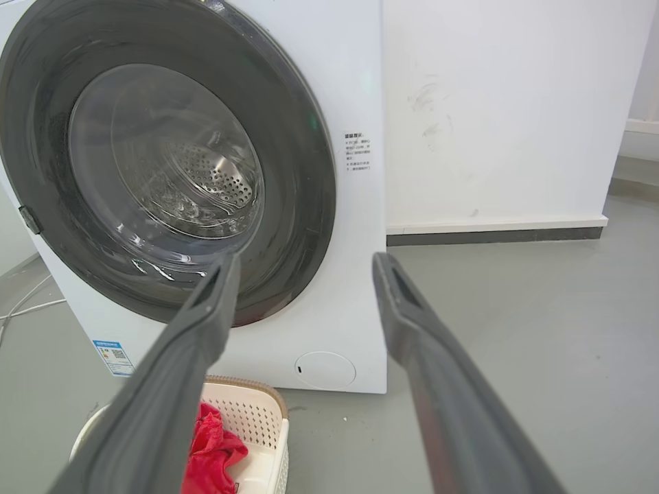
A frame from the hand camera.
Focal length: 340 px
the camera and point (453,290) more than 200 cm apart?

Nope

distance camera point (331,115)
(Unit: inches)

15.8

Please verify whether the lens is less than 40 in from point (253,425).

Yep

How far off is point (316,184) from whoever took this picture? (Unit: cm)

40.1

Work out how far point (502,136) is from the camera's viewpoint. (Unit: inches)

37.9

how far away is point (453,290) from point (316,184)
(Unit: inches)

26.9

